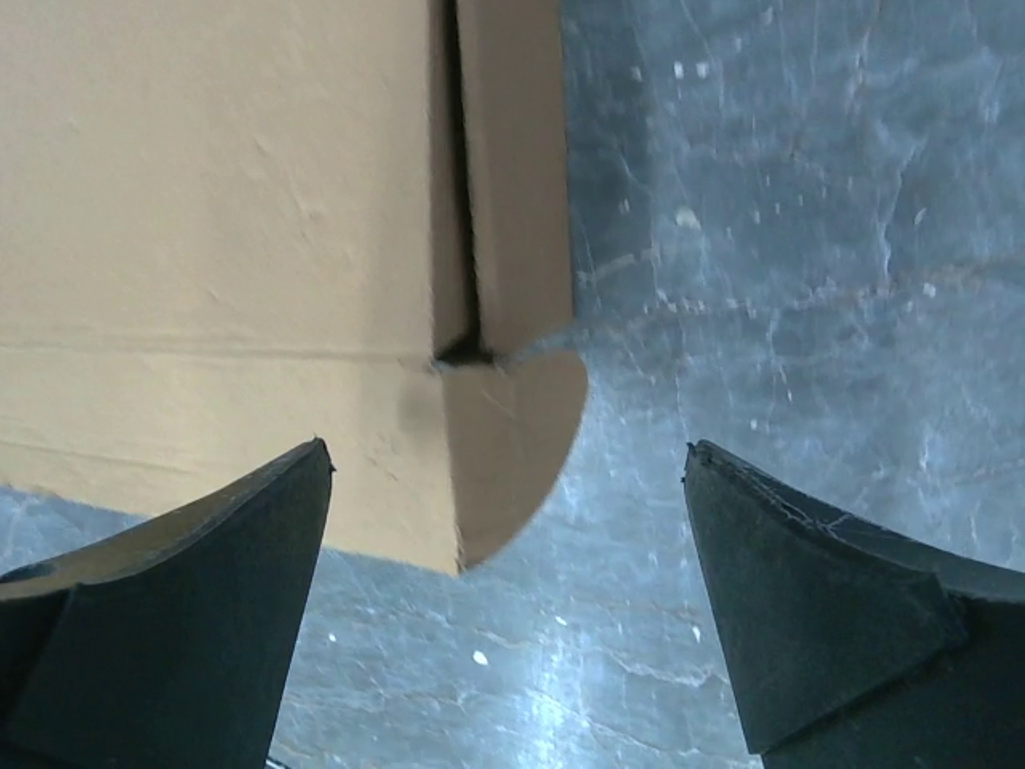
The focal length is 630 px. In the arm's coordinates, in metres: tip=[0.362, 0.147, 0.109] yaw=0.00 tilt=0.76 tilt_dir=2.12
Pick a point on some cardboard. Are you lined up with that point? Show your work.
Cardboard: pixel (273, 204)
Spot straight below the gripper: (622, 371)
Offset right in the picture ~ -0.079 m
Offset up in the picture ~ 0.059 m
Picture right, in the arm's axes = (cos(yaw), sin(yaw)) = (cos(0.00), sin(0.00)) = (1.000, 0.000)
Picture up, in the arm's axes = (-sin(yaw), cos(yaw)) = (0.000, 1.000)
Move = offset right * picture right + offset up * picture up = -0.079 * (1.000, 0.000) + 0.059 * (0.000, 1.000) = (-0.079, 0.059) m
Goal = tip + move = (0.362, 0.147) + (-0.079, 0.059) = (0.283, 0.206) m
Length of the move = sqrt((-0.079)**2 + 0.059**2) = 0.099 m
Lined up (within 0.02 m)? 0.099 >= 0.02, so no
